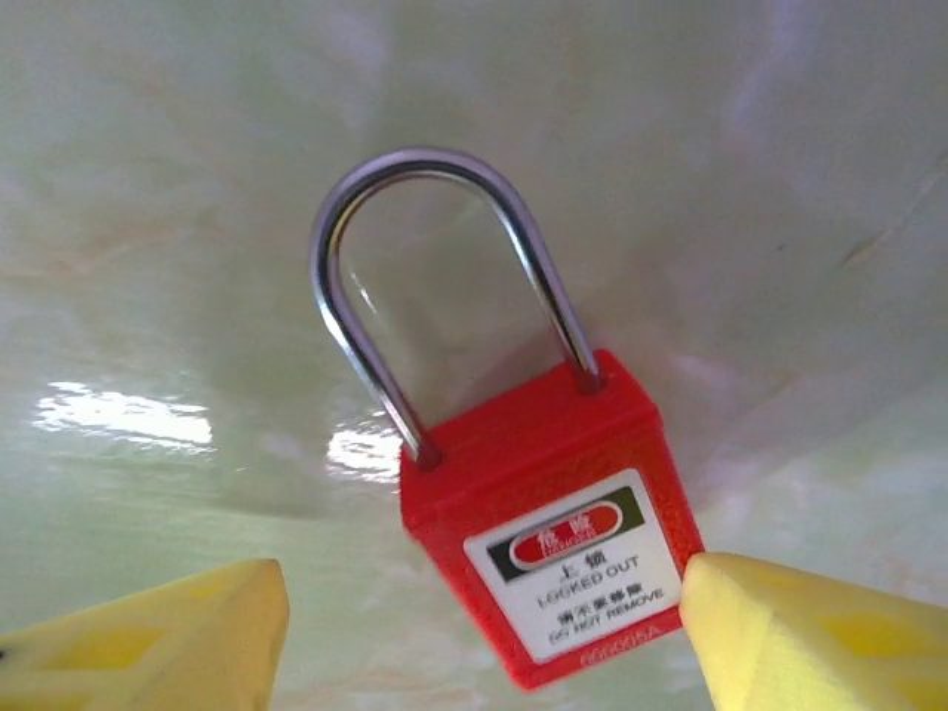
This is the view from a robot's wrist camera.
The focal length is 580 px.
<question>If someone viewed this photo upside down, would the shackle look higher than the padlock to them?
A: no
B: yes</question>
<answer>A</answer>
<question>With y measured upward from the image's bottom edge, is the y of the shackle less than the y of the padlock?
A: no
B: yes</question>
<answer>A</answer>
